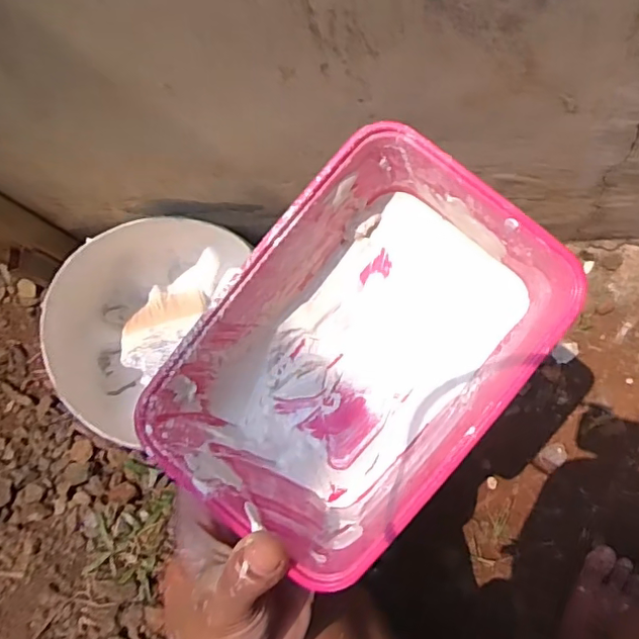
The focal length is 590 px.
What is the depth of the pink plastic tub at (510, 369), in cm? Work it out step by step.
Edge pixels: (443, 150), (174, 479)
Actual size ≈ 19.1 cm
Size in the image = sqrt((443 - 174)^2 + (479 - 150)^2) = 425 px
Depth = focal length * actual size / size in the image = 590 * 19.1 / 425 = 26.5 cm
